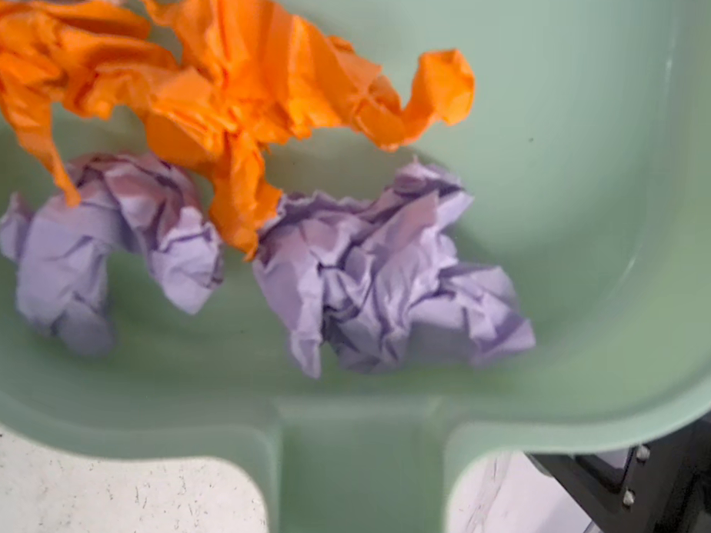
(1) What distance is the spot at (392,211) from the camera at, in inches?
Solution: Roughly 3.8 inches from the viewpoint.
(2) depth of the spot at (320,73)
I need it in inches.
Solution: Roughly 3.7 inches from the viewpoint.
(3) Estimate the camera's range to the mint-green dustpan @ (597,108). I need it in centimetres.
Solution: Roughly 9.7 centimetres from the viewpoint.
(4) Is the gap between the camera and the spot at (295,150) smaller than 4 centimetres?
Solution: Nope
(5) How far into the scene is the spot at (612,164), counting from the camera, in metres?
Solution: It's roughly 0.097 metres from the lens.
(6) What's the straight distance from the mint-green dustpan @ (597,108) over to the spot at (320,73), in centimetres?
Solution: Close to 5.2 centimetres.
